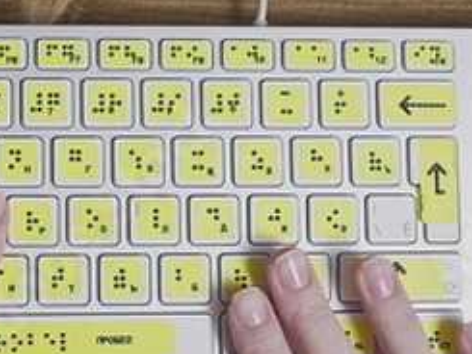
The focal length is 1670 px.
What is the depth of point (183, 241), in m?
0.55
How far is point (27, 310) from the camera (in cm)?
54.2
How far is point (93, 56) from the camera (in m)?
0.55
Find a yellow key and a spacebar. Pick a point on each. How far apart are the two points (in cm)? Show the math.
Yellow key: at (438, 187), depth ≈ 55.2 cm
Spacebar: at (93, 345), depth ≈ 54.2 cm
Offset across the image ≈ 12.5 cm
Depth offset = 55.2 − 54.2 = 1.0 cm
Distance = √(offset across the image² + depth offset²) = √(12.5² + 1.0²) = 12.5 cm
